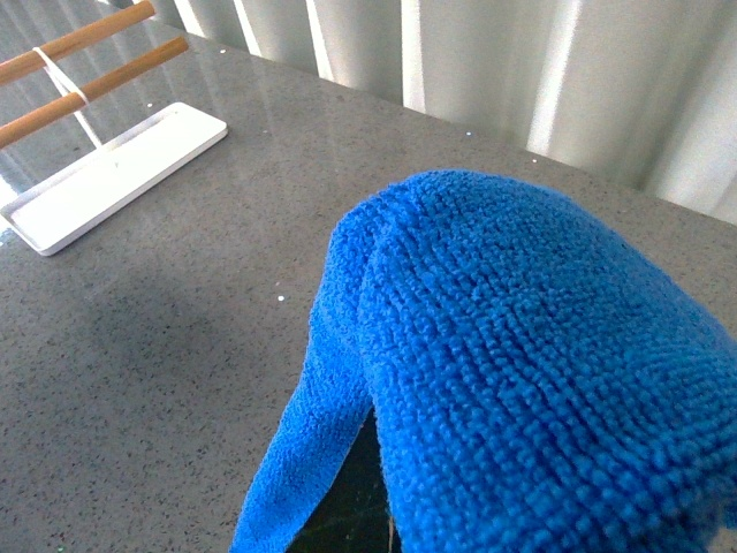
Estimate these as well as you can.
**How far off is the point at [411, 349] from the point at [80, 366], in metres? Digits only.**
0.399

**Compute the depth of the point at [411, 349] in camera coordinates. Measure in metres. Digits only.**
0.064

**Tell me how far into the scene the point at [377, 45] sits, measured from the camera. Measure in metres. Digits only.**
0.566

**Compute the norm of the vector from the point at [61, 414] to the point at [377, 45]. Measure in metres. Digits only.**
0.514

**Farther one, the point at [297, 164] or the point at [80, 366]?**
point at [297, 164]

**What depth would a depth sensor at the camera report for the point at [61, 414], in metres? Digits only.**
0.348

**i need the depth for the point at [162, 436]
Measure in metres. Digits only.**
0.330

